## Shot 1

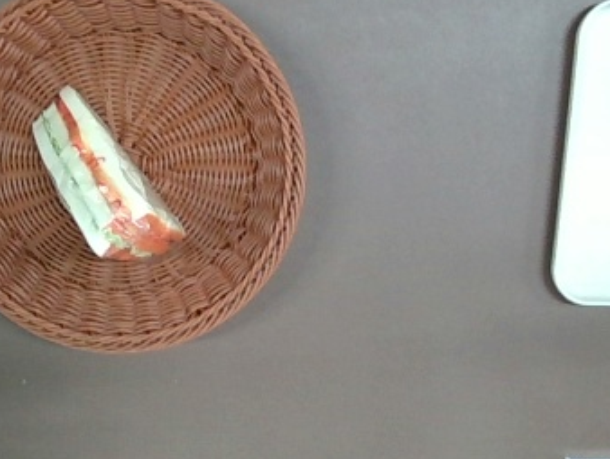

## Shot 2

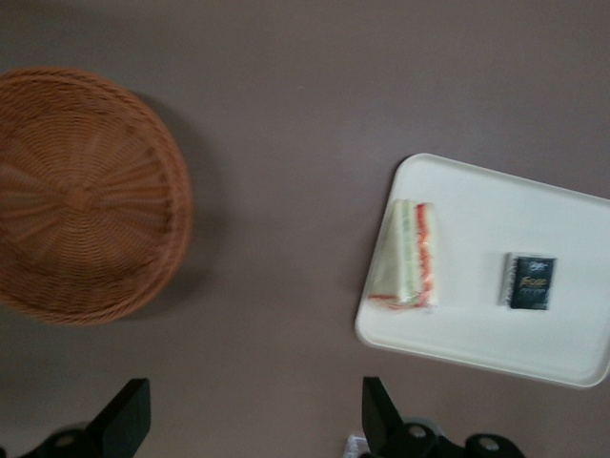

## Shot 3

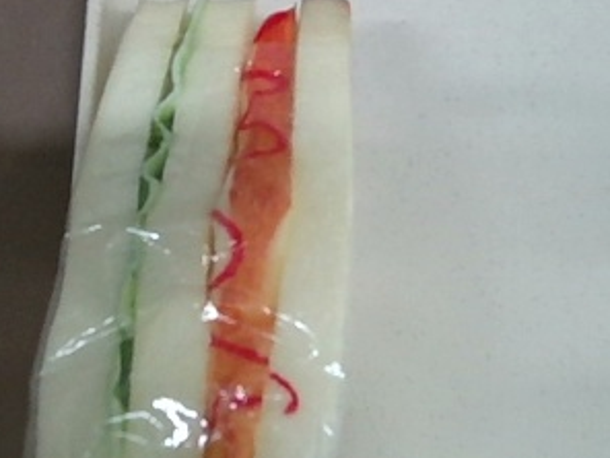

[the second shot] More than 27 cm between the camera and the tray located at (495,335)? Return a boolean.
true
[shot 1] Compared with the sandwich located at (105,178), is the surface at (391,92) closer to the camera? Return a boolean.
false
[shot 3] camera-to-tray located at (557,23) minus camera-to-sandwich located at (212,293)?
7.7 cm
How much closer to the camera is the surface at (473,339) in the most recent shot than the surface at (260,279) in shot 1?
34.3 cm
